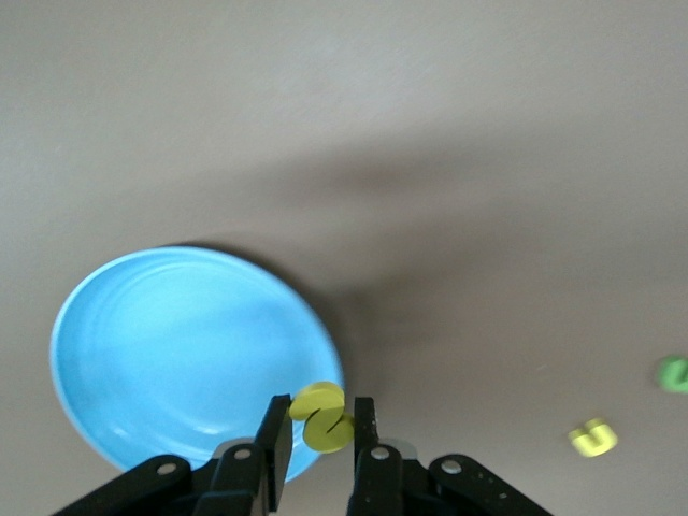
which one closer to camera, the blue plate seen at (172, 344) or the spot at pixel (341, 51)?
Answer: Going with the spot at pixel (341, 51).
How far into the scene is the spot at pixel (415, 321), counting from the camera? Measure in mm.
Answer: Looks like 288 mm.
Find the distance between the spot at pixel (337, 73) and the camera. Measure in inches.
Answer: I'd say 9.6 in.
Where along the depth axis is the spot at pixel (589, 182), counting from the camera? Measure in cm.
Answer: About 25.5 cm from the camera.
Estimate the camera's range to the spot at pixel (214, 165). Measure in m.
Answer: Roughly 0.262 m.
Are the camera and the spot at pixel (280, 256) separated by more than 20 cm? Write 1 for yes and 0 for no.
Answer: 1
